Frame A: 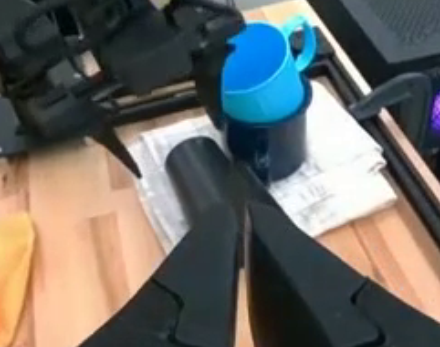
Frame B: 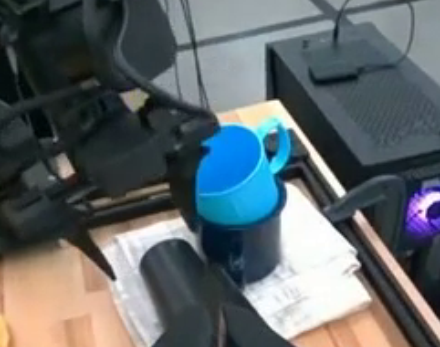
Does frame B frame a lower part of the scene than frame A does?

no

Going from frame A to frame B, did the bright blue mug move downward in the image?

yes

